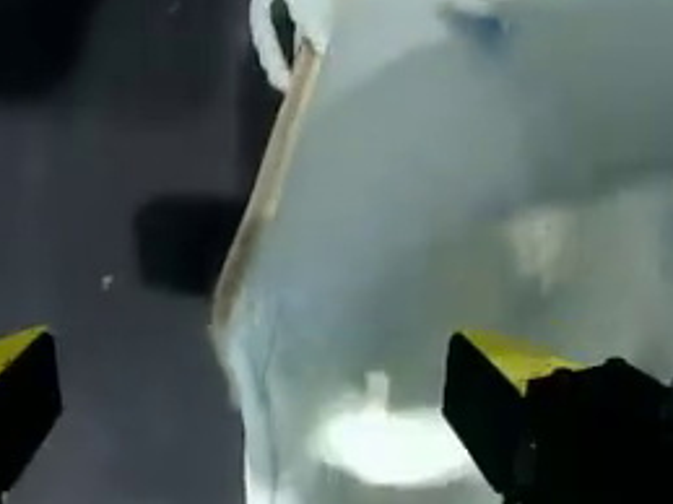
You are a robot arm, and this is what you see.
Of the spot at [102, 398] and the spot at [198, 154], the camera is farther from the spot at [102, 398].
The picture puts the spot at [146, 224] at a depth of 19.9 cm.
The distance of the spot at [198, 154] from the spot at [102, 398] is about 11.8 cm.
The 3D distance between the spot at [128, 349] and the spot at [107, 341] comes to 1.0 cm.
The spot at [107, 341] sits 21.3 cm from the camera.
